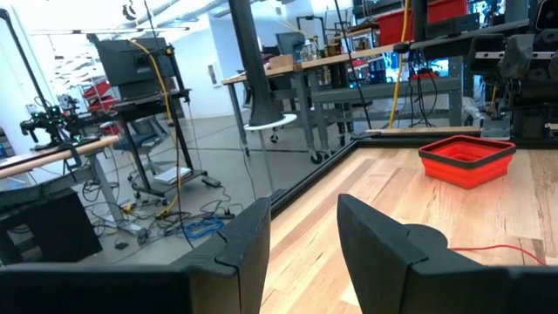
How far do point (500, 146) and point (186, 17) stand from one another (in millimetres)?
5746

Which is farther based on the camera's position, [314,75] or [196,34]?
[196,34]

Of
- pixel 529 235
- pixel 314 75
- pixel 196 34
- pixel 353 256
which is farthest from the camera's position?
pixel 196 34

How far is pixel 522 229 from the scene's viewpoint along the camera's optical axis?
1.153ft

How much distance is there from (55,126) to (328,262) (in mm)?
2423

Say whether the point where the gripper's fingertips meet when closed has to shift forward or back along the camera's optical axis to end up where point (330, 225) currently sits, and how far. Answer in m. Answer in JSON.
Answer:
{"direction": "forward", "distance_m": 0.339}

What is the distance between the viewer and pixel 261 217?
8.3 centimetres

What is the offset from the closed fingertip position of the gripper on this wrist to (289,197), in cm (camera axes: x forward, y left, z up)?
(43.4, -0.7, -5.3)

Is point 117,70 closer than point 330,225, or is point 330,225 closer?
point 330,225

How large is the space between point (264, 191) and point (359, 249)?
2395 millimetres

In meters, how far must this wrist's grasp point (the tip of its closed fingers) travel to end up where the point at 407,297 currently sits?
0.053

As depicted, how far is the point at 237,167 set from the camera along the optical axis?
325.0 cm

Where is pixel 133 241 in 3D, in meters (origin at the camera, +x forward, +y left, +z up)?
(2.109, 1.108, -0.612)

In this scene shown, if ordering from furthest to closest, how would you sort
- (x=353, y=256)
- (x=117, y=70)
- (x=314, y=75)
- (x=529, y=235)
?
(x=314, y=75), (x=117, y=70), (x=529, y=235), (x=353, y=256)

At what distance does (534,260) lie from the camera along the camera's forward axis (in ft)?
0.997

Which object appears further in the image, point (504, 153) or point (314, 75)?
point (314, 75)

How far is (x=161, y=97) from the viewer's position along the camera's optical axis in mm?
2501

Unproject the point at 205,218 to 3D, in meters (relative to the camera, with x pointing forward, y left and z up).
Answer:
(2.198, 0.591, -0.457)

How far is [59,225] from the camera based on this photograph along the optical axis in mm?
1888

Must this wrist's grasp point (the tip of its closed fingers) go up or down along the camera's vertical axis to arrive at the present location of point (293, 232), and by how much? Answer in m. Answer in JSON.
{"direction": "down", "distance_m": 0.097}

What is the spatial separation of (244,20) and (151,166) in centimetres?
210.1

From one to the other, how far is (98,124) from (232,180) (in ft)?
4.200

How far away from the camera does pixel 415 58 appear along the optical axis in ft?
3.341

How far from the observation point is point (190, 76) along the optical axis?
5.498m

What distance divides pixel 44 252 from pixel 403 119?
2726mm

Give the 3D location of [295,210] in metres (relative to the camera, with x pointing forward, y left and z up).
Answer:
(0.515, -0.025, -0.092)

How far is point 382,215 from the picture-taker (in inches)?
3.29
